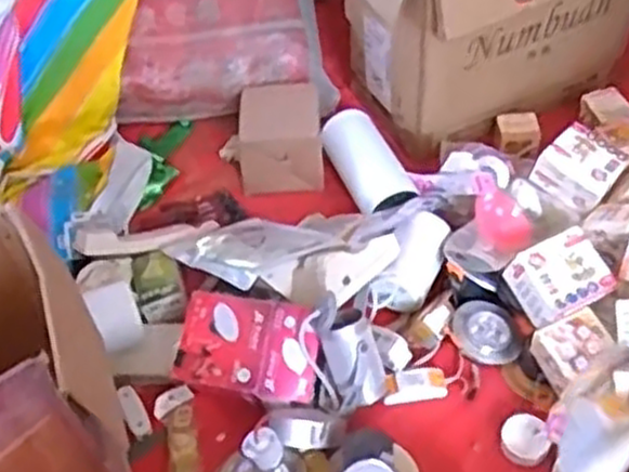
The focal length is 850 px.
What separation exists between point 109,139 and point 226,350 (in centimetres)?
43.8

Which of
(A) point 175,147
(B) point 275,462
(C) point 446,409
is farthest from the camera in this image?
(A) point 175,147

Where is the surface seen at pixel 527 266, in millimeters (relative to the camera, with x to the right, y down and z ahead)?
(225, 33, 897)

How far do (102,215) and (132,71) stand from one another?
0.767ft

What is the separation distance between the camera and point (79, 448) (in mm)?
609

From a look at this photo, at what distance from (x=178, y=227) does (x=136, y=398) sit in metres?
0.25

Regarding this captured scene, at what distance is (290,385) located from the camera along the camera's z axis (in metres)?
0.91

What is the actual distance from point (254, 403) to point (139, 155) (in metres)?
0.42

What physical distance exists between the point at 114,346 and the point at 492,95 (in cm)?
60.8

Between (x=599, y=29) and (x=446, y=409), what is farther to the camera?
(x=599, y=29)

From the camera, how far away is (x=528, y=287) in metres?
0.91

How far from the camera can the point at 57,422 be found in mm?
564

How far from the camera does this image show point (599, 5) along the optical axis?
1.15m

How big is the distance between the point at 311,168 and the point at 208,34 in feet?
0.79

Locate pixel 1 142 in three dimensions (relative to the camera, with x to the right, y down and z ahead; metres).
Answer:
(-0.434, -0.130, 1.170)

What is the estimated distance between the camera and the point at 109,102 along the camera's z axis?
1.19 m

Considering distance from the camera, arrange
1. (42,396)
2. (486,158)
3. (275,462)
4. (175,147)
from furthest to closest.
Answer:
(175,147) → (486,158) → (275,462) → (42,396)

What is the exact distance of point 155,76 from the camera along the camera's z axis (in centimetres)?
117.9

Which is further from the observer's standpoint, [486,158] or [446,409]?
[486,158]

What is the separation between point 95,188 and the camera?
3.621 feet

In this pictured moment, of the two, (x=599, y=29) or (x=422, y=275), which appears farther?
(x=599, y=29)

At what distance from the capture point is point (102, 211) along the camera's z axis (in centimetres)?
107.7

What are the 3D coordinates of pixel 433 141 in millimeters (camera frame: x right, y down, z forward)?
(165, -132, 1176)
